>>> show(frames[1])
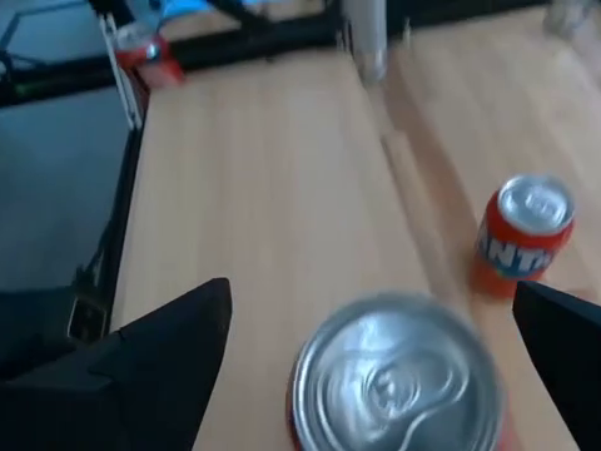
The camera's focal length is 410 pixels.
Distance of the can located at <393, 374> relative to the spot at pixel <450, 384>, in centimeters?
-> 1.5 centimeters
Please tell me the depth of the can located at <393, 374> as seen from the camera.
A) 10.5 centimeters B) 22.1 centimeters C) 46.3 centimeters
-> A)
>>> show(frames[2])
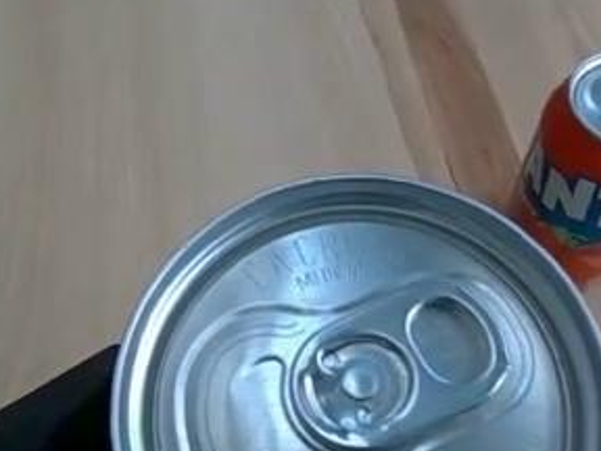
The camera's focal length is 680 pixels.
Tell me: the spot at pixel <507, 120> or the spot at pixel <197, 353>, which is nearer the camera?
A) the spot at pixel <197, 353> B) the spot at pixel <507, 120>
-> A)
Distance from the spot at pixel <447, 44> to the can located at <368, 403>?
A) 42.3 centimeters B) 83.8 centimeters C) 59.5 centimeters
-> A)
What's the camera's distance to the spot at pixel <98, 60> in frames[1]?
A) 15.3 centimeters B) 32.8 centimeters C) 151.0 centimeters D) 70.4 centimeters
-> D)
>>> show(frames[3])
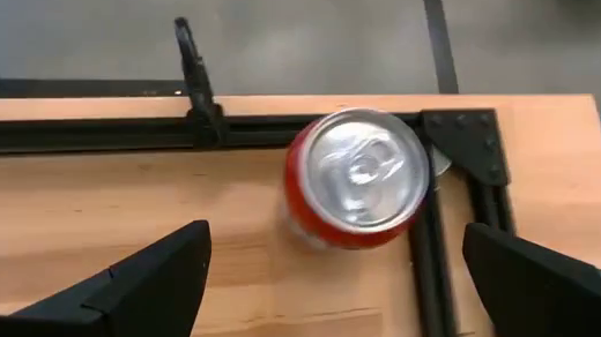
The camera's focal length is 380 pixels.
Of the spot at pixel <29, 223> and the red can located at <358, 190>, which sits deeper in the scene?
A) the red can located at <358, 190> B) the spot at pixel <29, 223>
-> B)
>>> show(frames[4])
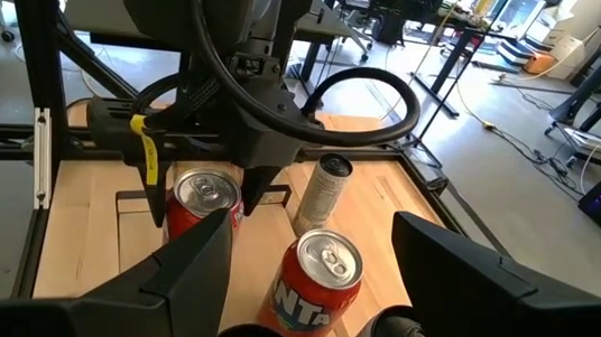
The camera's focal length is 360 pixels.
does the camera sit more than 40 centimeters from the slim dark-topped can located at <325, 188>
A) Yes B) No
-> A)
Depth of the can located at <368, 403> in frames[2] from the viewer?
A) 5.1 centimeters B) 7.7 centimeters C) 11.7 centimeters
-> B)
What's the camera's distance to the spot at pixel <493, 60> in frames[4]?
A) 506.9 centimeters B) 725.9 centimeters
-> A)
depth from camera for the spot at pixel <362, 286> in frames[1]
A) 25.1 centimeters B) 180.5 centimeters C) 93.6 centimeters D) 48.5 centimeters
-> A)
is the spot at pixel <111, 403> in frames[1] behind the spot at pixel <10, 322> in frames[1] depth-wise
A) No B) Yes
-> A)
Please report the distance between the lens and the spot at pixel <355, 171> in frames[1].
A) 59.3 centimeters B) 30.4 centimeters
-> B)
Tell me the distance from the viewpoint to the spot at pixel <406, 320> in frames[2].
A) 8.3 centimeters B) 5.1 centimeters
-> A)
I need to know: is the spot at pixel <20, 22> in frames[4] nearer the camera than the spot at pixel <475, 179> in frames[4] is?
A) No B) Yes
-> B)
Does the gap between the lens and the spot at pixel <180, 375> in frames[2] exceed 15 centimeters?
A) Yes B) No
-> B)
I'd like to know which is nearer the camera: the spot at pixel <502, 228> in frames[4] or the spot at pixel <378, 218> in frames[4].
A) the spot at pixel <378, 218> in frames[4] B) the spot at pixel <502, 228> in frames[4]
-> A)
